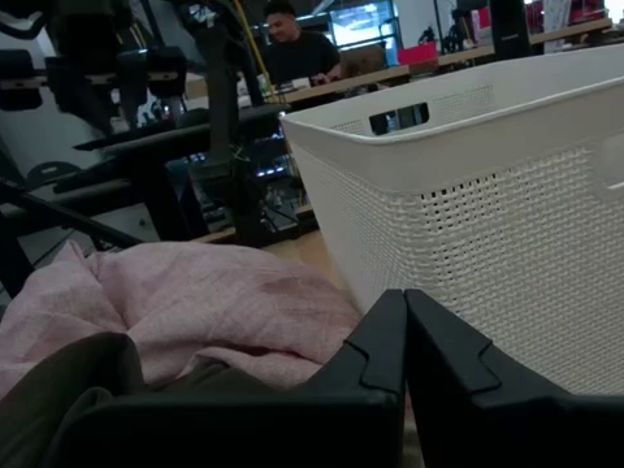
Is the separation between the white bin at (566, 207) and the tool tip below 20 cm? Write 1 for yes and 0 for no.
1
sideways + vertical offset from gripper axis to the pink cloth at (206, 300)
left 14.2 cm, down 11.8 cm
